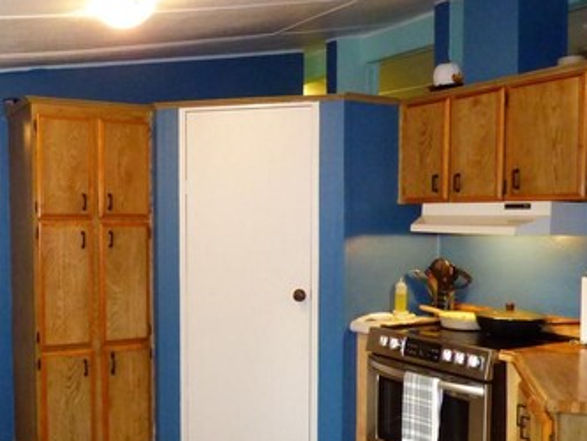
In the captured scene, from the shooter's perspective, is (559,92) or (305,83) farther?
(305,83)

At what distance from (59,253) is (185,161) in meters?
0.88

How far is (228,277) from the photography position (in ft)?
13.0

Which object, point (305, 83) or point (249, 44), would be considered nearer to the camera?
point (249, 44)

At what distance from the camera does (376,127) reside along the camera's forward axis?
401 cm

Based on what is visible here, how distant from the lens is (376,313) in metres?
4.00

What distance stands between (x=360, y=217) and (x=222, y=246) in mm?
768

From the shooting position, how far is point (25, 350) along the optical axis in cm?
399

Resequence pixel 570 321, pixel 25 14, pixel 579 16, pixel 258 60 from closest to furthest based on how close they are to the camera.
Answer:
pixel 25 14 < pixel 570 321 < pixel 579 16 < pixel 258 60

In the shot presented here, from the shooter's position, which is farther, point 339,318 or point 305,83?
point 305,83

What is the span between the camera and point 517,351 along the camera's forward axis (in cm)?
304

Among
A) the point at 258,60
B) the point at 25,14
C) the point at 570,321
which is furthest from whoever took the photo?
the point at 258,60

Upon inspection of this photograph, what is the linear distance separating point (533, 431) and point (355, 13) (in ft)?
8.17

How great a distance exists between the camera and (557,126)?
327 cm

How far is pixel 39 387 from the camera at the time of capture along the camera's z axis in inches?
148

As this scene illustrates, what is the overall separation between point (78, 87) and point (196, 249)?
1510 mm

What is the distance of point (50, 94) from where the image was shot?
454cm

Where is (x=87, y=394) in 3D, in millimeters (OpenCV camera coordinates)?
(-1180, 996, 3911)

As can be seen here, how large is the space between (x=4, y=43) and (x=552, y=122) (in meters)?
2.62

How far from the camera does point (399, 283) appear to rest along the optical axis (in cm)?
410

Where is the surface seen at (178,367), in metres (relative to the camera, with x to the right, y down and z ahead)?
(-0.66, 0.85, 4.03)

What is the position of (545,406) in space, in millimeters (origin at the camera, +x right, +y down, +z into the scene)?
(790, 594, 2349)

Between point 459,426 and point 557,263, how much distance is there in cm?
99
